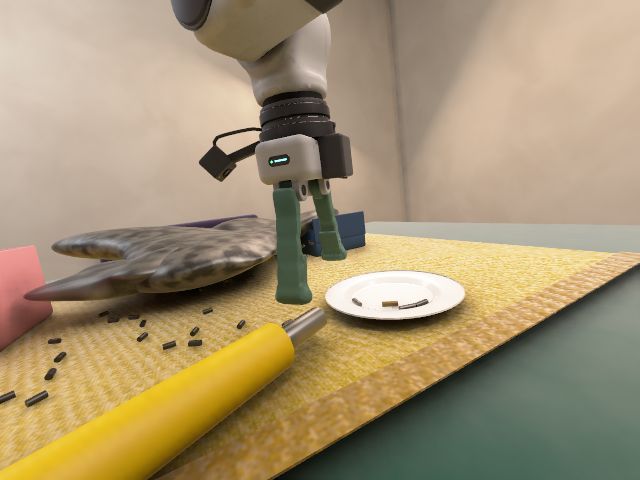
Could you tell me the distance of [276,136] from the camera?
217 mm

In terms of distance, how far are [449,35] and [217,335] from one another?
241.4cm

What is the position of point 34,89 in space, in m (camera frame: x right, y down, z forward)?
(-1.431, -0.755, 1.338)

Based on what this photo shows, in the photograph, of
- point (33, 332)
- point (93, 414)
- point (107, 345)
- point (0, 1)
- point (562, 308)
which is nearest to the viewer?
point (93, 414)

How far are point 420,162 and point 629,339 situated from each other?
2.271 metres

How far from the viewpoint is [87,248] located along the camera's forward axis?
0.488 m

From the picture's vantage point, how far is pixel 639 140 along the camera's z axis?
3.898 feet

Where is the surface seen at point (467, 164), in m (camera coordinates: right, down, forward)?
(1.052, -0.539, 1.903)

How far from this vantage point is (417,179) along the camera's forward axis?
232.2 centimetres

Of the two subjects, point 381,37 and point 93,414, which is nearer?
point 93,414

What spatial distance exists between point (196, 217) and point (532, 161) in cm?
206.1

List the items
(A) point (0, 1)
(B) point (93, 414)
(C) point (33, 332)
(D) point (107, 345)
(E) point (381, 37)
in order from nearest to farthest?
(B) point (93, 414)
(D) point (107, 345)
(C) point (33, 332)
(A) point (0, 1)
(E) point (381, 37)

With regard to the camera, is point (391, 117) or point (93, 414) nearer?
point (93, 414)

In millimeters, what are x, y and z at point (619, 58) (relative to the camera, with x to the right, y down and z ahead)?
(1345, -815, 1198)

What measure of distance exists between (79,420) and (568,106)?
2041mm

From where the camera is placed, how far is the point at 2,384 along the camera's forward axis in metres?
0.230

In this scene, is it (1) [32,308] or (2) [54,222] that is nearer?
(1) [32,308]

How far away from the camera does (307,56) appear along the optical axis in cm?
21.3

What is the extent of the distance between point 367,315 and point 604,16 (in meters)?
1.921

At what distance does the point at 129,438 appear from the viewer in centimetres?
11.5

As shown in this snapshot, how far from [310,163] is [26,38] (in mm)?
2037

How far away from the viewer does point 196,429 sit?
0.135 meters

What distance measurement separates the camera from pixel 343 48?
6.884ft
